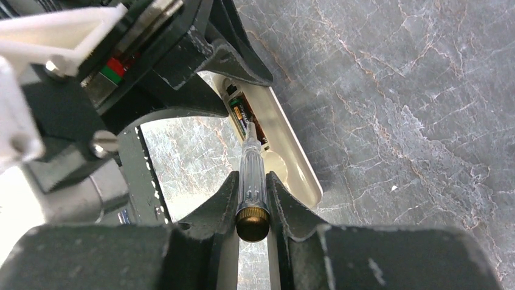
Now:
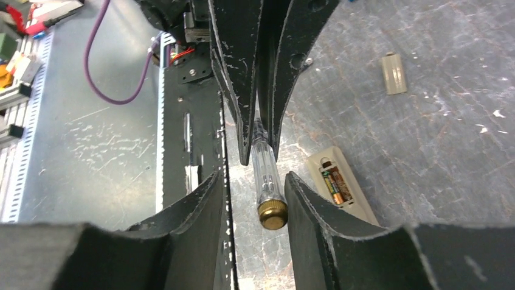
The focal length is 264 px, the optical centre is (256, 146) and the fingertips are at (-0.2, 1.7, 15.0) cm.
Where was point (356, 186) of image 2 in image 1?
[279, 116]
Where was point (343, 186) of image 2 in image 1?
[255, 120]
